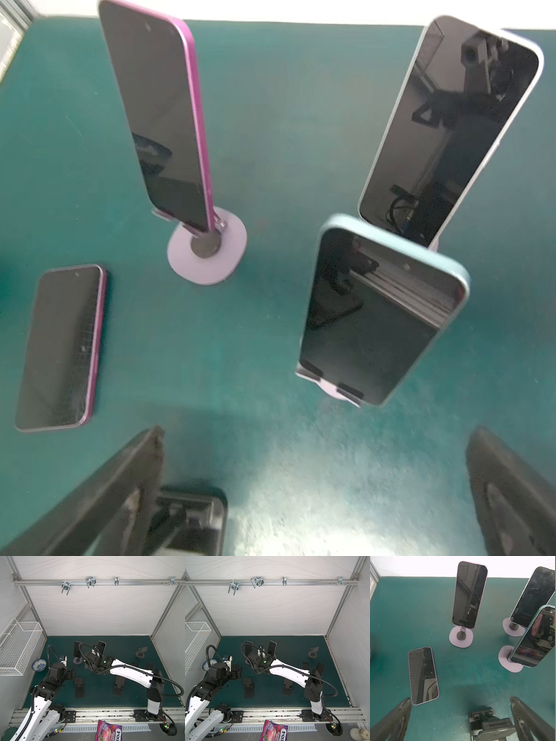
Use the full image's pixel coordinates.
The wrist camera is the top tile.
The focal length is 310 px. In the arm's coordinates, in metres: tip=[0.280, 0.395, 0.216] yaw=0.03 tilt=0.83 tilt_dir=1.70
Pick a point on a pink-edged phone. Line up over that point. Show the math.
Pink-edged phone: pixel (163, 121)
Where the gripper would land: (335, 413)
Error right in the image: about -0.113 m
Error up in the image: about 0.182 m
Image right, in the arm's axes = (cos(yaw), sin(yaw)) = (cos(0.03), sin(0.03)) = (1.000, 0.030)
Image up, in the arm's axes = (-sin(yaw), cos(yaw)) = (-0.030, 1.000)
Move = error right * image right + error up * image up = -0.113 * (1.000, 0.030) + 0.182 * (-0.030, 1.000) = (-0.118, 0.179) m
Goal = tip + move = (0.280, 0.395) + (-0.118, 0.179) = (0.162, 0.574) m
Distance to move = sqrt((-0.118)^2 + 0.179^2) = 0.214 m
Lined up before the move (within 0.02 m)? 0.214 >= 0.02, so no
